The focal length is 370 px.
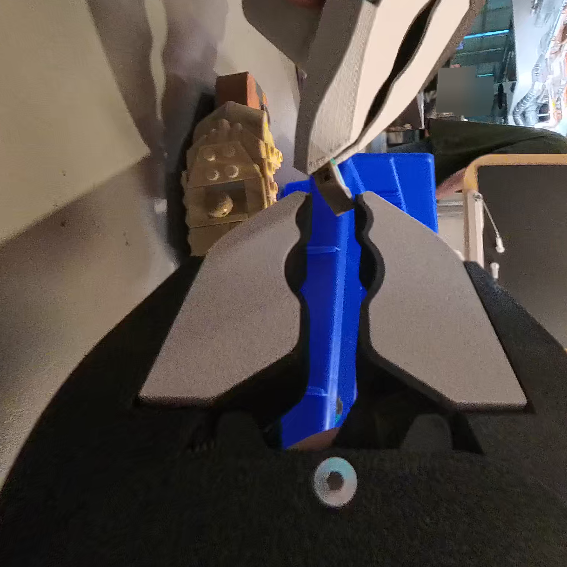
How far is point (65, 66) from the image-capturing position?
11.4 centimetres

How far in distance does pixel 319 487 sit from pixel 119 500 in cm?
2.5

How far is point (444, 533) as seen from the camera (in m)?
0.049

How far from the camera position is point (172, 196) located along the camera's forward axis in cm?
16.0

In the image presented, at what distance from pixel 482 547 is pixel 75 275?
0.400 ft

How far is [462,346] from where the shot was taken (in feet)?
0.238

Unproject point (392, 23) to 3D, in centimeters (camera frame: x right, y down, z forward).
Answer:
(3.1, -7.5, 9.4)

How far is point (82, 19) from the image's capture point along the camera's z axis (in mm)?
117

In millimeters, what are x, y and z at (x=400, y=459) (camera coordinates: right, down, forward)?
(17, 24, 55)

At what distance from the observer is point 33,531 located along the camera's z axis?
5.9cm

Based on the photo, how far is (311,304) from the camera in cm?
21.4

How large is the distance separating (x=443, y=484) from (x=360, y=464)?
0.037ft

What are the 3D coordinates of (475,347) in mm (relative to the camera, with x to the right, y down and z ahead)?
(38, 12, 72)

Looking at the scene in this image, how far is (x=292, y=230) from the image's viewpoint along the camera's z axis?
0.344 ft

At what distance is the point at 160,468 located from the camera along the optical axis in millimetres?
59
